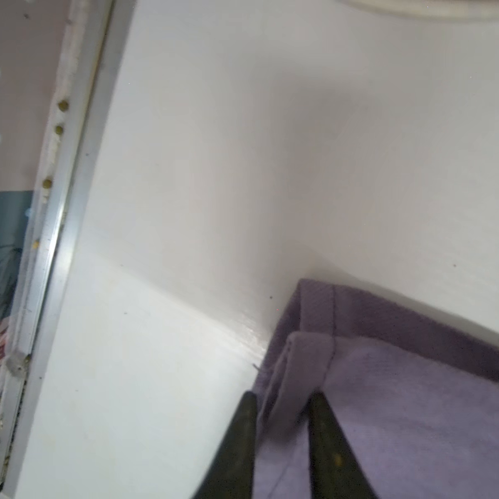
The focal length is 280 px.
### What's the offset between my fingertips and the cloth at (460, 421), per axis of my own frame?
Looks like 6.2 cm right, 0.6 cm down and 0.3 cm back.

